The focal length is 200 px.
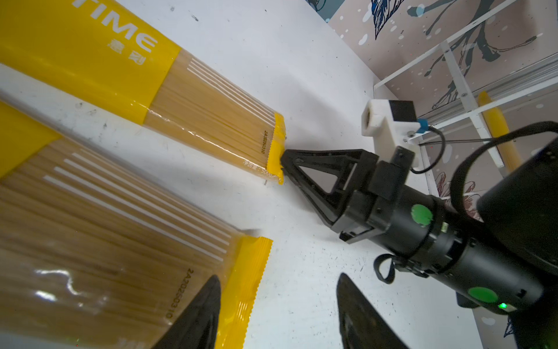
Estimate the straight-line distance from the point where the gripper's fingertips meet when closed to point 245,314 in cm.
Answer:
7.9

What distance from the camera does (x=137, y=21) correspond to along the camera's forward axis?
6.12 inches

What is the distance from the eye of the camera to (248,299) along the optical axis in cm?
15.3

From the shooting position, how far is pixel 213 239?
144mm

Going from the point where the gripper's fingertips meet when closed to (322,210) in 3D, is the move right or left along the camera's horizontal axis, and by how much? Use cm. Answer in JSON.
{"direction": "right", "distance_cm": 4.2}

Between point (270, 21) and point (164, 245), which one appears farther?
point (270, 21)

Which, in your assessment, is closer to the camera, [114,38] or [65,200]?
[65,200]

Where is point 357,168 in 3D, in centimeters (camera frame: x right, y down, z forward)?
(7.0, -0.1, 17.2)

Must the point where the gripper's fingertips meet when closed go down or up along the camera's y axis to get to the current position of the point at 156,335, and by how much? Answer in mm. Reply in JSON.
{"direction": "down", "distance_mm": 38}

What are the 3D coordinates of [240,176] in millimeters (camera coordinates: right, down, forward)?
(-38, 6, 201)

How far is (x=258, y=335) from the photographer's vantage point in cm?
16.7

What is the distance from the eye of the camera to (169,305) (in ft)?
0.387

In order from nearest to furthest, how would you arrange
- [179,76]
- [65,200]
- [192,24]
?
[65,200]
[179,76]
[192,24]

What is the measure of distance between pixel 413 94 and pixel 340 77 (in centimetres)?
44.6

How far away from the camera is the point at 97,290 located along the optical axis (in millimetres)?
102

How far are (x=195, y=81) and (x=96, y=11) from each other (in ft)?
0.240

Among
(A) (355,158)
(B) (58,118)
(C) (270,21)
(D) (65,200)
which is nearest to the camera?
(D) (65,200)

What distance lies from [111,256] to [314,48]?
423mm

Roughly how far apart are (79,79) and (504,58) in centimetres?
93.9

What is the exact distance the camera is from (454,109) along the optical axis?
2.328 feet

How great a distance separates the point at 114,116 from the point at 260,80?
0.555 ft

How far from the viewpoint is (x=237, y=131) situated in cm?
18.3

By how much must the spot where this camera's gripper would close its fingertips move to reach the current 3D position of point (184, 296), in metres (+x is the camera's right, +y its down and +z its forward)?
(-0.058, 0.023, 0.029)

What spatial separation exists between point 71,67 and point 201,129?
8.2 cm

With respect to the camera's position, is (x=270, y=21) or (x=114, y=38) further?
(x=270, y=21)

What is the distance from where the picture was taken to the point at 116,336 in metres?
0.104

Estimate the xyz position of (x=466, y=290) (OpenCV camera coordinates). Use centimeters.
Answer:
(14.0, 8.4, 14.5)
